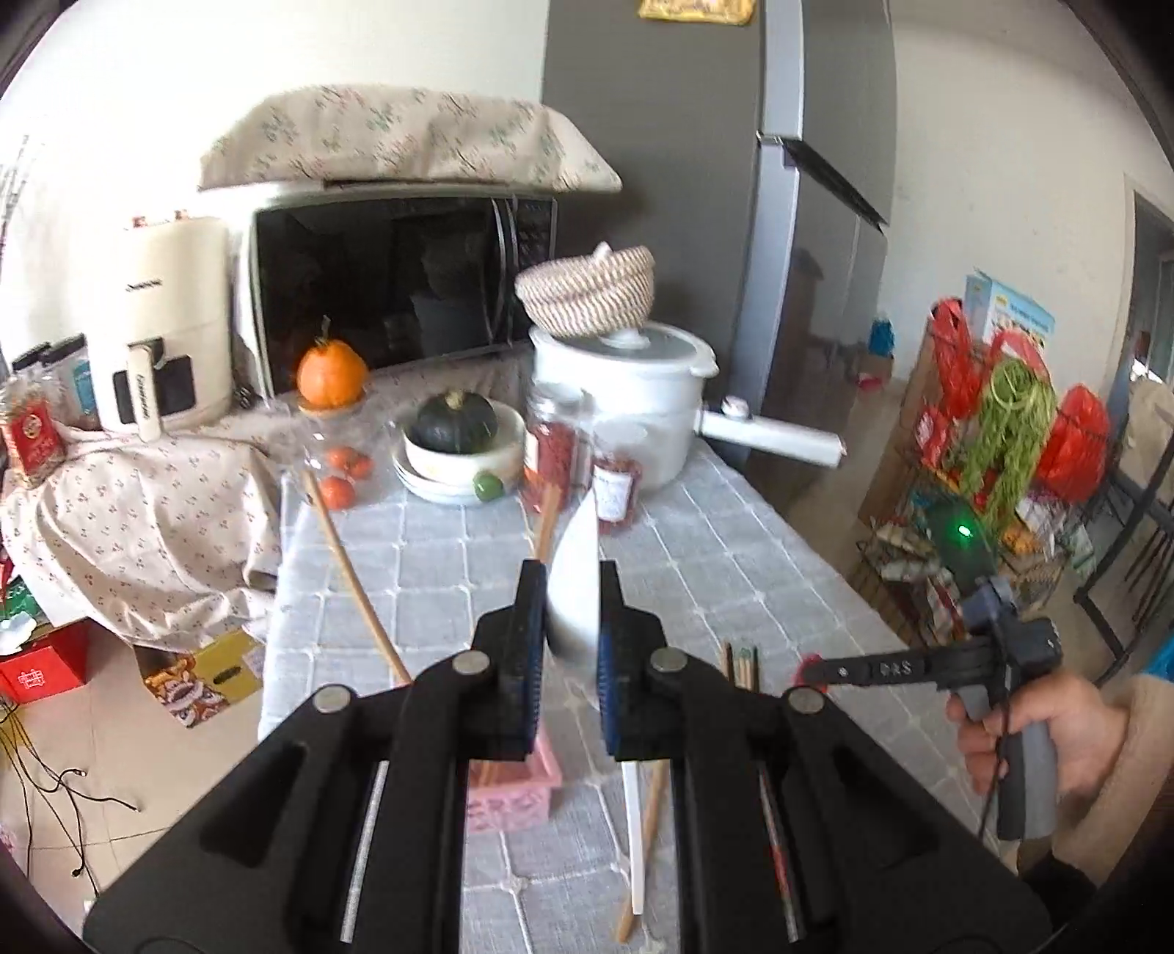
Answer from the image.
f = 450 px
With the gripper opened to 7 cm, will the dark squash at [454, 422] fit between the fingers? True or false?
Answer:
false
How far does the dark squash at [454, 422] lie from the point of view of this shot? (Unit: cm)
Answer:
Roughly 50.5 cm.
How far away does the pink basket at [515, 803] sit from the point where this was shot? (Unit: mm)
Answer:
I'd estimate 190 mm.
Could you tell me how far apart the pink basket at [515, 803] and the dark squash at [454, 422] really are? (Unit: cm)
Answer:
My estimate is 40.2 cm.
